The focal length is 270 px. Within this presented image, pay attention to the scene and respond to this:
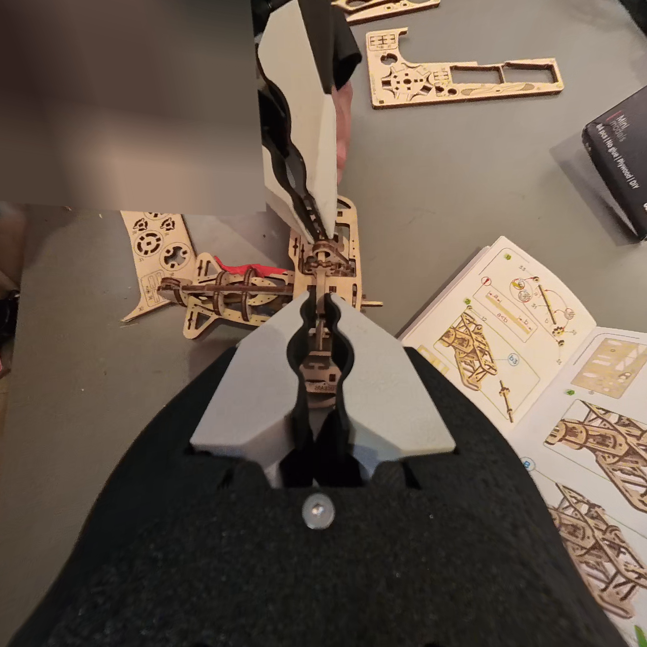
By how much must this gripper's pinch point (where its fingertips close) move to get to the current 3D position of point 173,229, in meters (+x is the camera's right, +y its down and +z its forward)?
(-0.122, -0.062, 0.069)

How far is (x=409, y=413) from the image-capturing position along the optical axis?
72mm

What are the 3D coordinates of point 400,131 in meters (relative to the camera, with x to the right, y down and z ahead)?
(0.068, -0.169, 0.239)

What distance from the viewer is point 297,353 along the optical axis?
0.100 meters

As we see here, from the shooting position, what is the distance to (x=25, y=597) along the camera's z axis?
16.2cm

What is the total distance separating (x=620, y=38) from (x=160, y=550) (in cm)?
47.5

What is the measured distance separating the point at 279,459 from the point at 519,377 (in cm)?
16.3

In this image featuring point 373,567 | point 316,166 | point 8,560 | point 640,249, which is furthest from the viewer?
point 640,249

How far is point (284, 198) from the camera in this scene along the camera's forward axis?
0.142 m

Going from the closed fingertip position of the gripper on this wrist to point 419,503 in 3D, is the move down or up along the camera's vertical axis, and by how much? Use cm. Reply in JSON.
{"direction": "down", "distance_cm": 4.9}

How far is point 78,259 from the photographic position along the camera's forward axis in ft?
0.729

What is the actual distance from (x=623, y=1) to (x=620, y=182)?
0.795ft

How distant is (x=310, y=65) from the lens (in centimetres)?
12.6

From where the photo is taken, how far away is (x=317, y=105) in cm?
13.0

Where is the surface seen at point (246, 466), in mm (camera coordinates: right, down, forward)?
(-17, 31, 59)

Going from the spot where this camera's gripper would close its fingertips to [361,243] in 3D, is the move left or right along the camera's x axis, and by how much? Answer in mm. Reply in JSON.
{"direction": "right", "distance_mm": 31}

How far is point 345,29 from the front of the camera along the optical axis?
0.480 feet

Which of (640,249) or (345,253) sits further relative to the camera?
(640,249)

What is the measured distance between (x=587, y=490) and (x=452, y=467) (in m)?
0.146

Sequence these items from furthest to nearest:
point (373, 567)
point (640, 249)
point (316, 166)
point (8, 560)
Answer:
point (640, 249)
point (8, 560)
point (316, 166)
point (373, 567)

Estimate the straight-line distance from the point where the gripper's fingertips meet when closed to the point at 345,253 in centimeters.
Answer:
3.5

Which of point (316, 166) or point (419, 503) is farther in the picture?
point (316, 166)

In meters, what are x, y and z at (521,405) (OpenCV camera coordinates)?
(0.120, 0.049, 0.164)

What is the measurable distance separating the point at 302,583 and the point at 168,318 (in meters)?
0.204

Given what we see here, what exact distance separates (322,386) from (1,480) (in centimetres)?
22.4

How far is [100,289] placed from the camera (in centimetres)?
21.4

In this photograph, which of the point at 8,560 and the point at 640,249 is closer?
the point at 8,560
